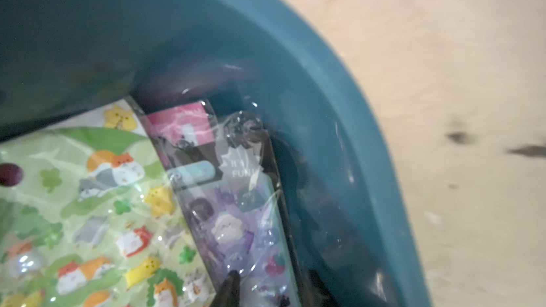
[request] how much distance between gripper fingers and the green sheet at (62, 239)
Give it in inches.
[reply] The gap between the jaw tips and the green sheet at (62, 239) is about 3.4 inches.
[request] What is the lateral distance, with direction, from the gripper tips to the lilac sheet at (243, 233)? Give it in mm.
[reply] Relative to the jaws, the side-to-side position of the lilac sheet at (243, 233) is 13 millimeters to the left.
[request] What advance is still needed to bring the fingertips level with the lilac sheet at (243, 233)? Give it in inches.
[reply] Moving straight along its axis, the tool tip reaches the level of the lilac sheet at (243, 233) after 0.4 inches.
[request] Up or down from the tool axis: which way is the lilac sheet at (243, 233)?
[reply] In the end effector's frame, pointing straight at the lilac sheet at (243, 233) requires the gripper to move up.
